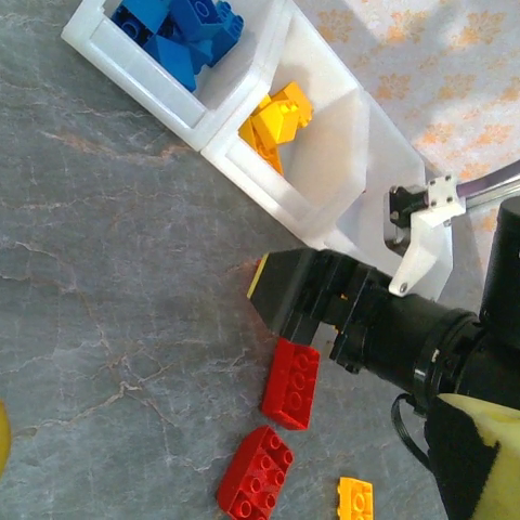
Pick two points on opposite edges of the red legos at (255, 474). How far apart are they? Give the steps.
Real span ~ 3.6 cm
Endpoints: (230, 464), (281, 485)
Span in the image = sqrt((281 - 230)**2 + (485 - 464)**2) = 55 px
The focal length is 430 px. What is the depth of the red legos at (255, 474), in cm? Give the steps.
Depth = focal length * real span / span in the image = 430 * 3.6 / 55 = 28.1 cm
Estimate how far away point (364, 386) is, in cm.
41.4
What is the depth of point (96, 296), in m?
0.26
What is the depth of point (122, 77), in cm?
28.8
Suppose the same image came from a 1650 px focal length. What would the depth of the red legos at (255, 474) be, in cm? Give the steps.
Depth = focal length * real span / span in the image = 1650 * 3.6 / 55 = 108.0 cm
